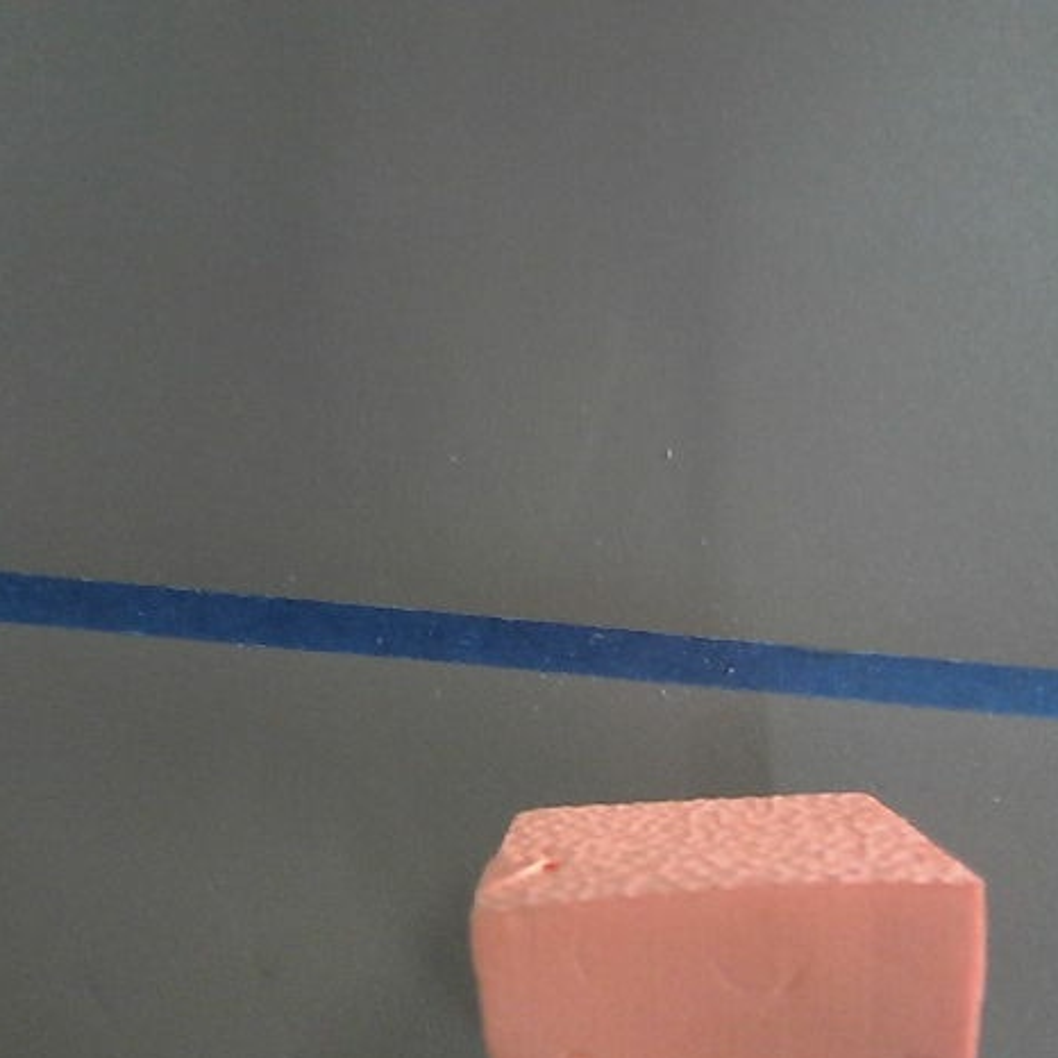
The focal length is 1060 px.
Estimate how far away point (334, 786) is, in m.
0.205
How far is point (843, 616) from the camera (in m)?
0.213
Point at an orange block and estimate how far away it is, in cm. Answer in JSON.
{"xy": [709, 943], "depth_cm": 13.2}
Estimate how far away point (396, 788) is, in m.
0.206
